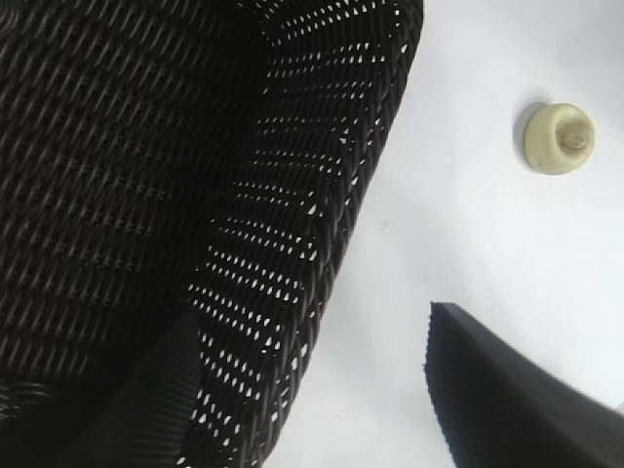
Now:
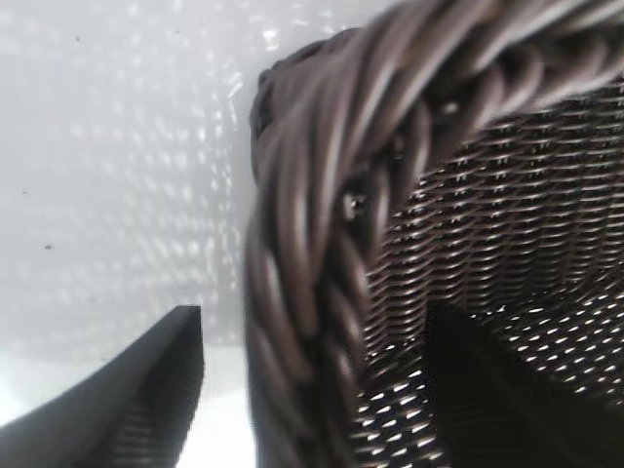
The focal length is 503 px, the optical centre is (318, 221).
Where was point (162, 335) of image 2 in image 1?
on the gripper
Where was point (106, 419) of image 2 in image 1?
on the gripper
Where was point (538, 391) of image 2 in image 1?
on the gripper
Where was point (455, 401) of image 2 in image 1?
on the gripper
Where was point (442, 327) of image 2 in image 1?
on the gripper
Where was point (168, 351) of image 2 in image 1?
on the gripper
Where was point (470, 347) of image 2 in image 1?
on the gripper
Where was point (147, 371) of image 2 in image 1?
on the gripper
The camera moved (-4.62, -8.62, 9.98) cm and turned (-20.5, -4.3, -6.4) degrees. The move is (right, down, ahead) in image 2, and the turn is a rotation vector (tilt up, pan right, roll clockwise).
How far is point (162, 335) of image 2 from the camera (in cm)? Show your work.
Match in image 1: it moves with the camera, so can't triangulate
Depth by eye ≈ 9.7 cm
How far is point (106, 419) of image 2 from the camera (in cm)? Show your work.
Match in image 1: it moves with the camera, so can't triangulate
Depth by eye ≈ 7.0 cm
